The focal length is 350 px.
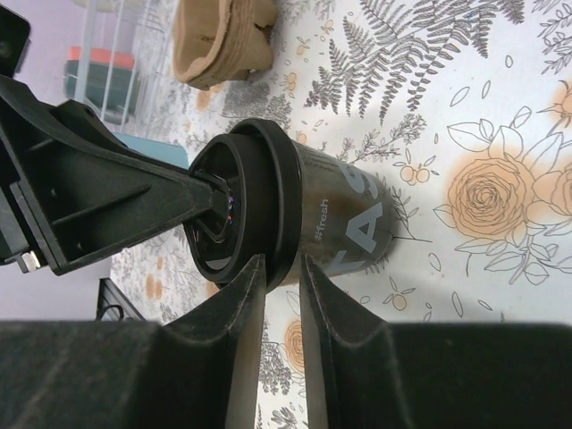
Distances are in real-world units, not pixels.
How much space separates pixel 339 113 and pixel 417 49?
6.7cm

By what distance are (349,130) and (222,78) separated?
13.0 centimetres

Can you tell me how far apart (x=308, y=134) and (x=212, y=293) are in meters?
0.210

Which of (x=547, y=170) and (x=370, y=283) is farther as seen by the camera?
(x=370, y=283)

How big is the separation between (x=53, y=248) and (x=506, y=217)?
0.719 feet

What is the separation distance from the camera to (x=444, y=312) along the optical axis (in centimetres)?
18.8

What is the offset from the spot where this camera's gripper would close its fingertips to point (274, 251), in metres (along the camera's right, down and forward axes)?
(-0.004, -0.005, 0.002)

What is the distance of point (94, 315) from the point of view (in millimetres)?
794

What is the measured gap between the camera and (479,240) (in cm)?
17.7

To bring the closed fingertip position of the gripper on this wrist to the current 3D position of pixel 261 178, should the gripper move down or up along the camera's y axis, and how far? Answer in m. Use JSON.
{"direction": "up", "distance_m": 0.036}

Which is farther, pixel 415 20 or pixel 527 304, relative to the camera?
pixel 415 20

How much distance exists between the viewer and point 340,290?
10.3cm

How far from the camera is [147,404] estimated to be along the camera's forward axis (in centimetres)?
3.0

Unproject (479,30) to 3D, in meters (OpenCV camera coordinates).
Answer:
(0.102, -0.099, 0.183)

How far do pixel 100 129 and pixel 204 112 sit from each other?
0.748ft

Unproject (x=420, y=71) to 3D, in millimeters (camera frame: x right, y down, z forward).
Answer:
(80, -88, 209)

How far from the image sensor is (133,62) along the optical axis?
26.93 inches

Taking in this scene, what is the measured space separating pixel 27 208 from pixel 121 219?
0.042 metres

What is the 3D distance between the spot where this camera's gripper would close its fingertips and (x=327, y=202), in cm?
3.7

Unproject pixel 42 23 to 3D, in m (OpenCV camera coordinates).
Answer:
(-0.468, -0.374, 0.667)

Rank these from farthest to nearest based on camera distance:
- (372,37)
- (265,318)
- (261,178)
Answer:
1. (265,318)
2. (372,37)
3. (261,178)

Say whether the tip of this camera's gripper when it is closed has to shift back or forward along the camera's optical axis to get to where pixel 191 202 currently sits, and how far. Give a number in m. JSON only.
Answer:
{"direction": "forward", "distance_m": 0.033}

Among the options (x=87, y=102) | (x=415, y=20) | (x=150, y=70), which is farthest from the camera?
(x=150, y=70)

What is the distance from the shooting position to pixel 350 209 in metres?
0.177

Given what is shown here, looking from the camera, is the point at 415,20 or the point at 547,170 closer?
the point at 547,170

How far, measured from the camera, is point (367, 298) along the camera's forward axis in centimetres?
22.8

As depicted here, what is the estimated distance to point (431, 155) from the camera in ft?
0.657
